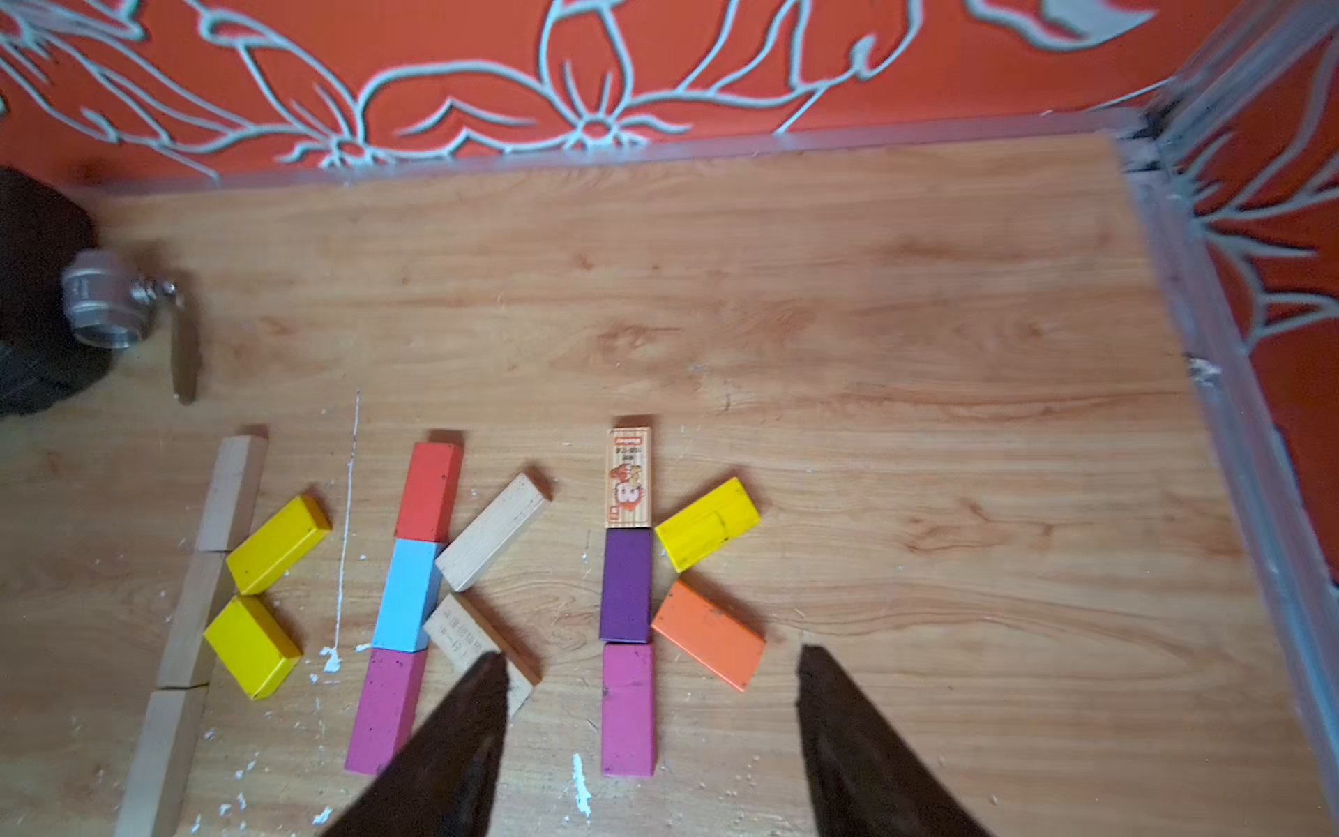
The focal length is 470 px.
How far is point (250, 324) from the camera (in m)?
0.393
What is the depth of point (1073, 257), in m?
0.331
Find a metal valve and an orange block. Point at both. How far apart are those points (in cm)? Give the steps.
Metal valve: pixel (101, 305), depth: about 36.9 cm
Orange block: pixel (708, 634), depth: about 27.3 cm
Difference in the image plane: about 50.8 cm
Depth difference = 36.9 - 27.3 = 9.6 cm
Total distance = sqrt(difference in the image plane^2 + depth difference^2) = sqrt(50.8^2 + 9.6^2) = 51.7 cm
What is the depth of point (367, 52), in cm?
36.3
